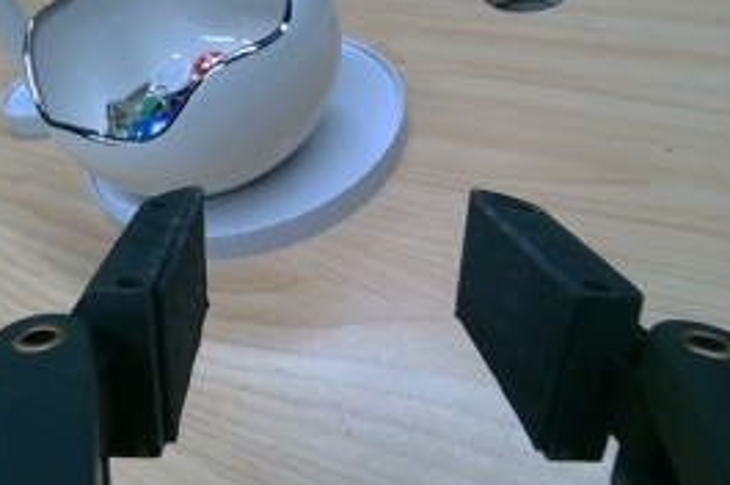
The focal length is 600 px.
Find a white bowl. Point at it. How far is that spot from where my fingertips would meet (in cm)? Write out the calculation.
Where the fingertips would meet: pixel (332, 249), depth ≈ 11.2 cm
White bowl: pixel (183, 45), depth ≈ 31.0 cm
Forward = object depth - fingertip depth = 31.0 - 11.2 = 19.8 cm
Right of the fingertips ≈ -6.2 cm
Down from the fingertips ≈ -9.4 cm
Total distance = √(forward² + right² + down²) = √(19.8² + (-6.2)² + (-9.4)²) = 22.8 cm
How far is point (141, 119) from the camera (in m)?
0.278
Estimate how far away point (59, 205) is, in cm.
31.7
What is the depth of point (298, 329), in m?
0.234
